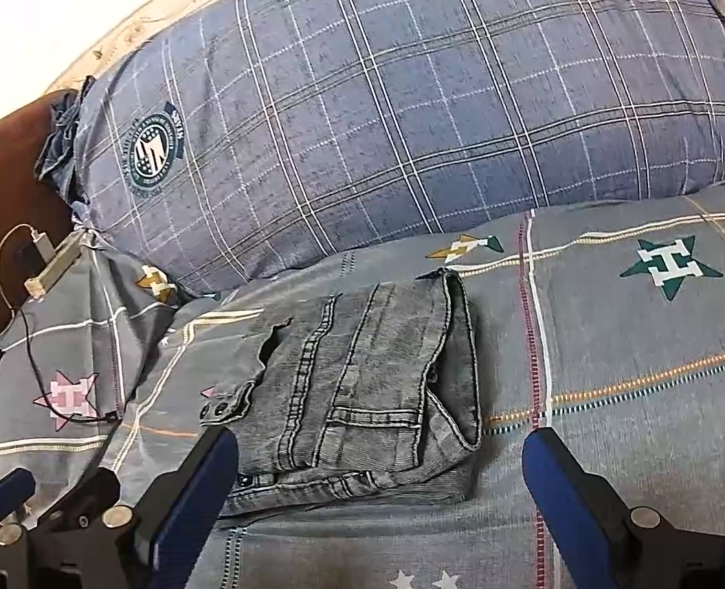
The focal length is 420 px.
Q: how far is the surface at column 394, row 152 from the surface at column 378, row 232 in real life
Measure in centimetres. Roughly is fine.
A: The 3D distance between the surface at column 378, row 232 and the surface at column 394, row 152 comes to 12 centimetres.
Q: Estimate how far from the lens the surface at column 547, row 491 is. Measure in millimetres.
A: The surface at column 547, row 491 appears at a camera distance of 91 millimetres.
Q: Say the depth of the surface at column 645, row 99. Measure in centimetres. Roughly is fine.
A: The range from the camera to the surface at column 645, row 99 is 43 centimetres.
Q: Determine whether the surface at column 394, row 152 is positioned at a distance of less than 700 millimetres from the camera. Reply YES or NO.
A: YES.
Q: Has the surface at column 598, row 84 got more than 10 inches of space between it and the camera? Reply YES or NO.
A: YES.
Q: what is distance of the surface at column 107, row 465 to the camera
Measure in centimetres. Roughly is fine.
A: The surface at column 107, row 465 has a depth from the camera of 43 centimetres.
